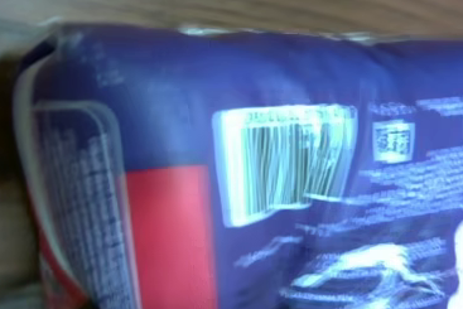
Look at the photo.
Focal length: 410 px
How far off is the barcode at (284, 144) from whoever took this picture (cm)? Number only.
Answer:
7.1
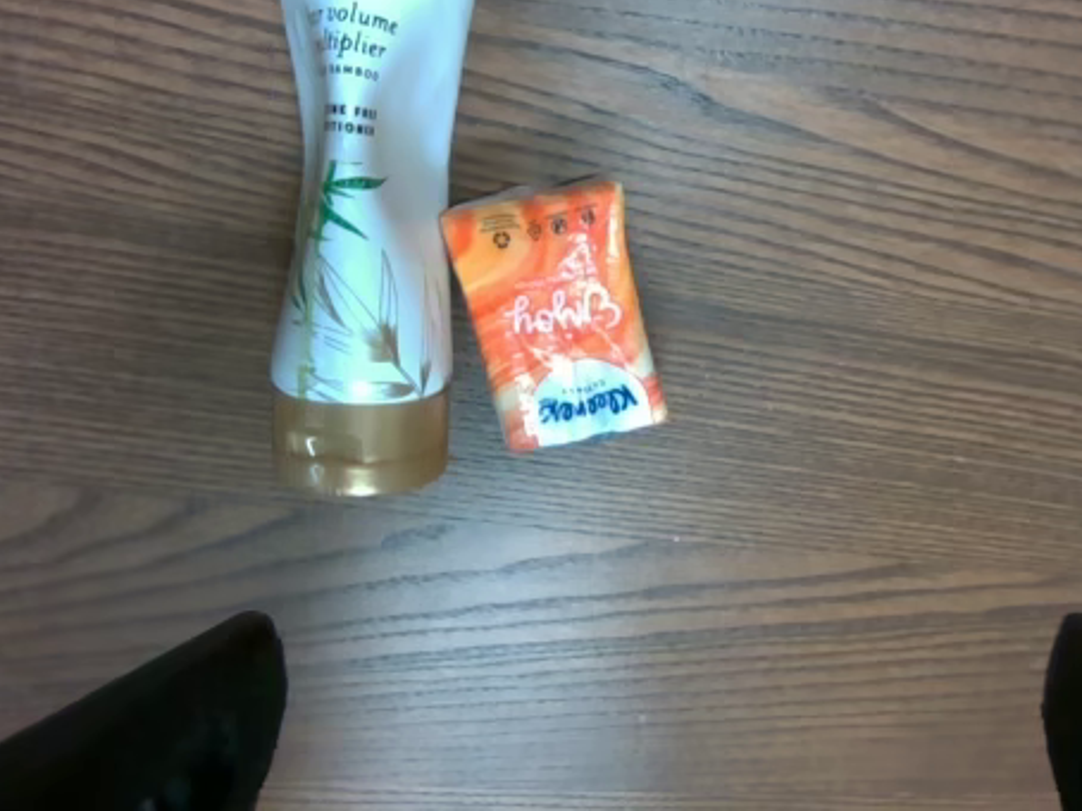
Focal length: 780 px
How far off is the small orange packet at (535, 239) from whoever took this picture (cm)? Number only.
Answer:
21.5
